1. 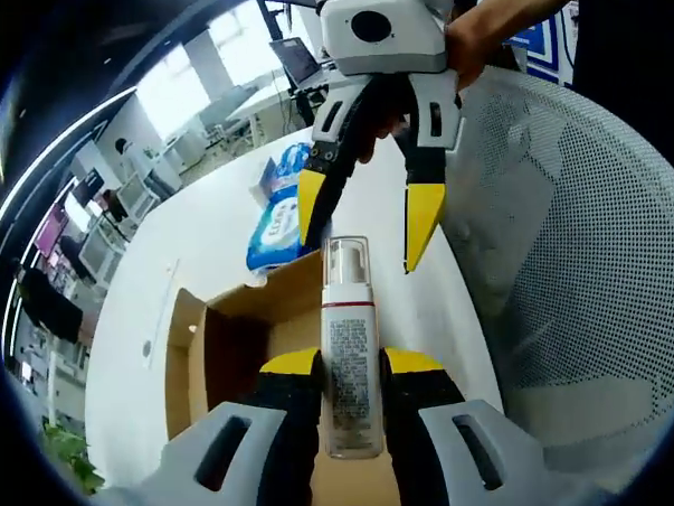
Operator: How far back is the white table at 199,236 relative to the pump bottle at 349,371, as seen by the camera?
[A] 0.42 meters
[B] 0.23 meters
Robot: A
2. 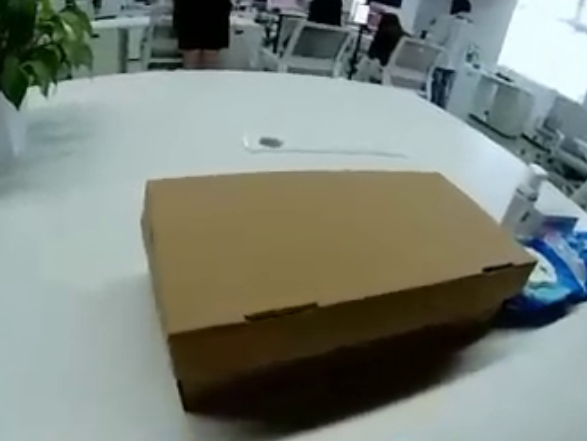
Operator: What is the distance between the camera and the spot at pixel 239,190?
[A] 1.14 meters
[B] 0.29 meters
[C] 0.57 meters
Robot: B
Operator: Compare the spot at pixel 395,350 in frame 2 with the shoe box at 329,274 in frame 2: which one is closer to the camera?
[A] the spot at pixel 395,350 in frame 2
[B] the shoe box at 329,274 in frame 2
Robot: B
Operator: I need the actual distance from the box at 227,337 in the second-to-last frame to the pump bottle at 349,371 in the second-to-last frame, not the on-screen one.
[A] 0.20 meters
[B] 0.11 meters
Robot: A
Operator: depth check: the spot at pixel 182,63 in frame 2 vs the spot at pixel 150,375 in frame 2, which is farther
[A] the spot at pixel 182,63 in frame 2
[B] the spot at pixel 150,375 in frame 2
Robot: A
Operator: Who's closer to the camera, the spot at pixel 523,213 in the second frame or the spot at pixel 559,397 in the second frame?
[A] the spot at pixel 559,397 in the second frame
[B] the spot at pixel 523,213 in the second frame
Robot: A
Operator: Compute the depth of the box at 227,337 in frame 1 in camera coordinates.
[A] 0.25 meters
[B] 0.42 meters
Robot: A
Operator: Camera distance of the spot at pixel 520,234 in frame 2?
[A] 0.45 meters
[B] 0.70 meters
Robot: A
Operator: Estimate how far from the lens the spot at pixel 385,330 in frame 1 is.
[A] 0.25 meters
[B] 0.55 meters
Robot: A
